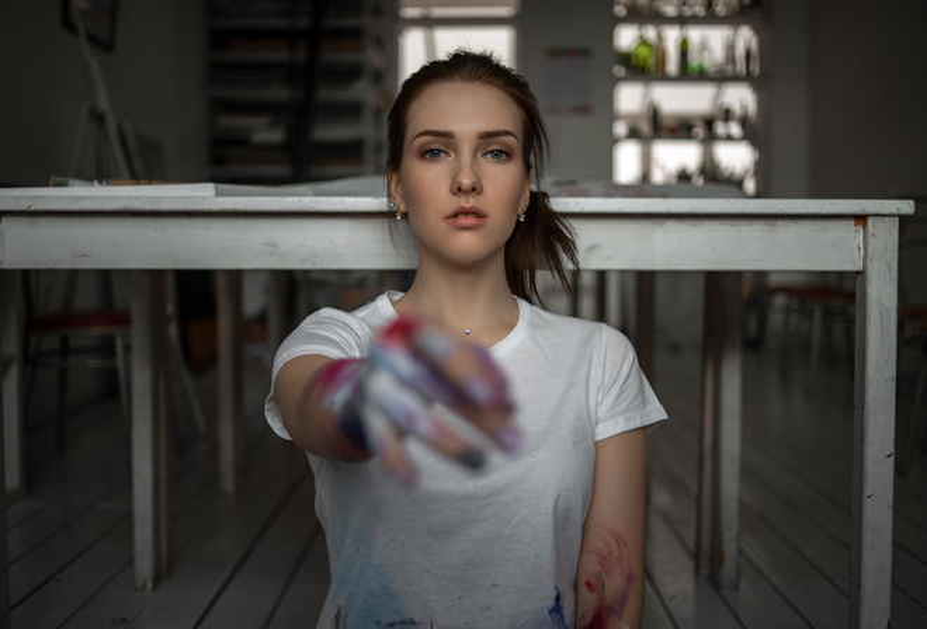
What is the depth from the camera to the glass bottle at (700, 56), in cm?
541.8
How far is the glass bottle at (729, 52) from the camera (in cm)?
548.0
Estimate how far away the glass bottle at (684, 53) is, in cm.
535.9
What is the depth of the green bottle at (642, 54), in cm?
536.3
